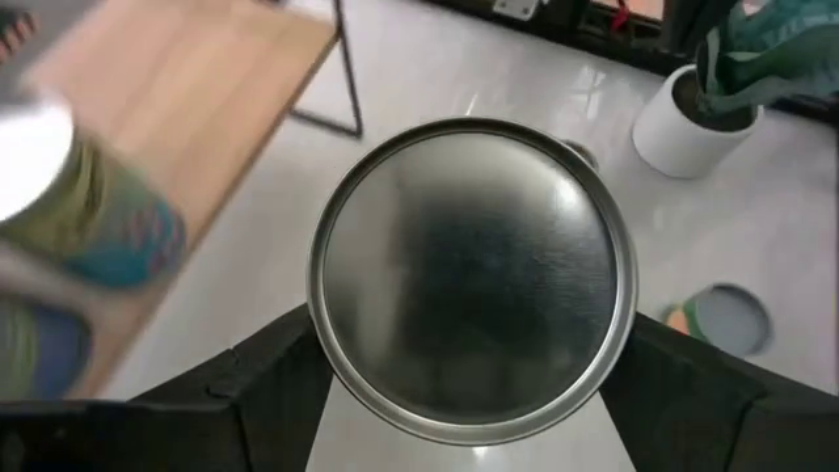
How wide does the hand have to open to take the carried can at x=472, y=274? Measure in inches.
Roughly 3 in.
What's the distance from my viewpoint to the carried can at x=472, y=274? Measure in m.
0.09 m or so.
